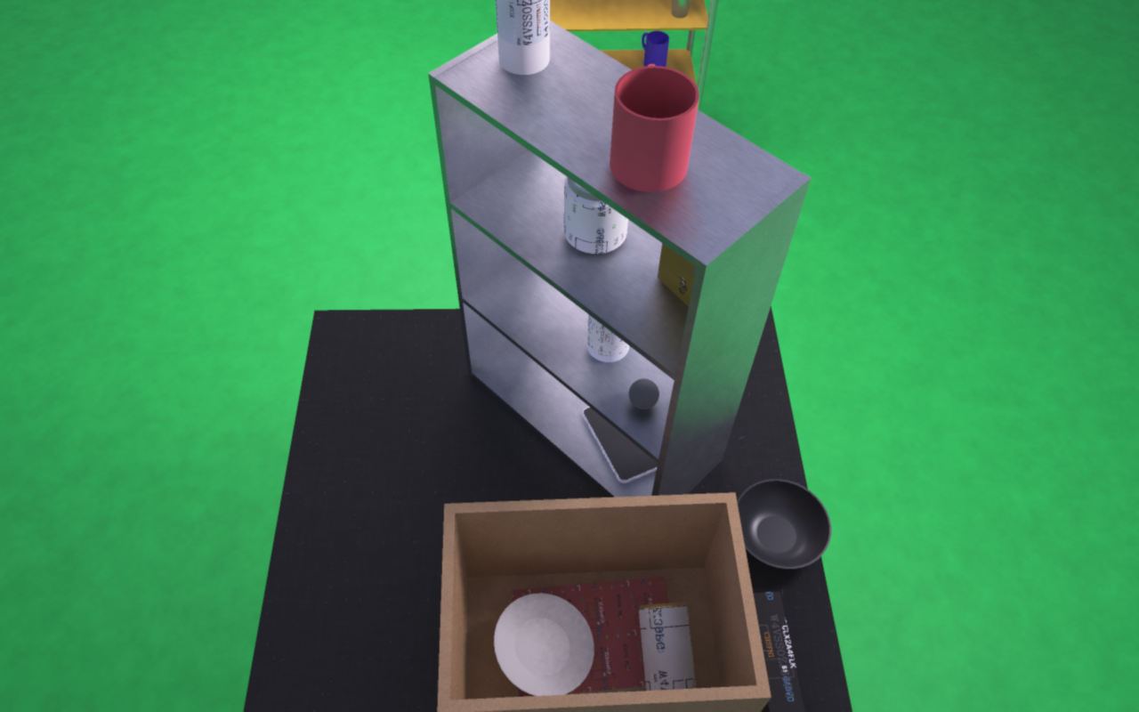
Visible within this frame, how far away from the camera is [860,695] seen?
196.3 centimetres

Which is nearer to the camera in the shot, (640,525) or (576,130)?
(576,130)

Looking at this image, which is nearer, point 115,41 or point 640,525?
point 640,525

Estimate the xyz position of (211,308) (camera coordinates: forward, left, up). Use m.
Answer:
(2.558, 1.020, 0.136)

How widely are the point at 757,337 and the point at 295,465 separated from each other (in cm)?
76.0

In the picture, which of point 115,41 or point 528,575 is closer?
point 528,575

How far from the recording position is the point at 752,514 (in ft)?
4.56

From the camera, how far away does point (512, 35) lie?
100.7cm

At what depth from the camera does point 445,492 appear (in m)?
1.41

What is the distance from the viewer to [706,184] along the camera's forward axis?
0.95 meters

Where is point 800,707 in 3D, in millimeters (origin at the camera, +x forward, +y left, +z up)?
(1196, -308, -468)

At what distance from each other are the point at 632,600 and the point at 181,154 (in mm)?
2352

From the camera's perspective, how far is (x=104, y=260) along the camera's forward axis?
2657mm

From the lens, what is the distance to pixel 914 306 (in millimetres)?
2603

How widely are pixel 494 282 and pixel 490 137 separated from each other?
0.27m

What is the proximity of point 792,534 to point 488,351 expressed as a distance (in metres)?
0.58

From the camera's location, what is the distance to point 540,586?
4.344 feet

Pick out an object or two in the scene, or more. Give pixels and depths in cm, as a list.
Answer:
- plate (544,644): 123.5 cm
- bowl (783,523): 138.8 cm
